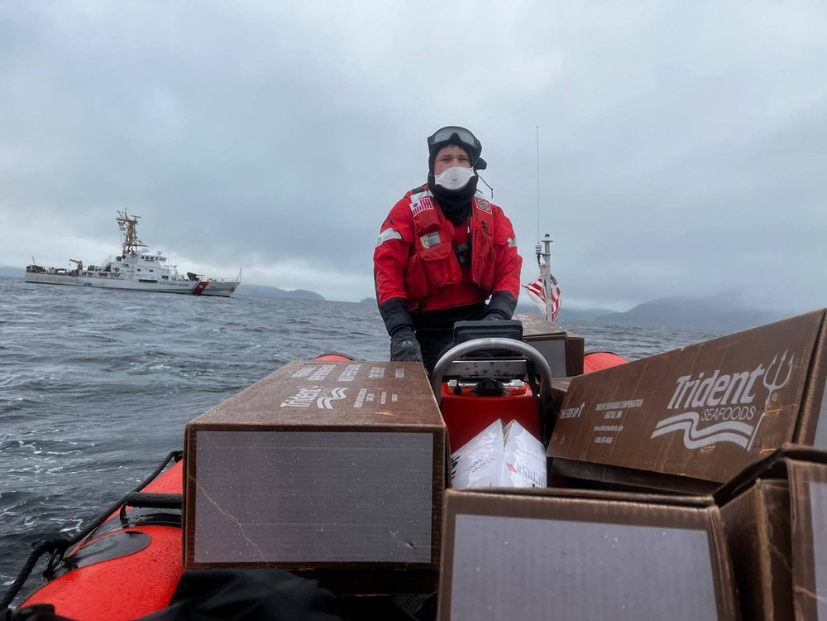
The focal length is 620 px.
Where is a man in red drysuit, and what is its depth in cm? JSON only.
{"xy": [444, 253], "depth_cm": 218.6}
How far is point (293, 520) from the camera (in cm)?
103.7
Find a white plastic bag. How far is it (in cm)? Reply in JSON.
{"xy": [480, 459], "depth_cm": 132.3}
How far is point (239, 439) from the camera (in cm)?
102.4
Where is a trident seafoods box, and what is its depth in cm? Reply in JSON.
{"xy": [322, 478], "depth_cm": 103.4}
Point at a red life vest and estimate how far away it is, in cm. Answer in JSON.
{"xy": [441, 248], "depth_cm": 218.5}
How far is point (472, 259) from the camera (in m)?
2.24
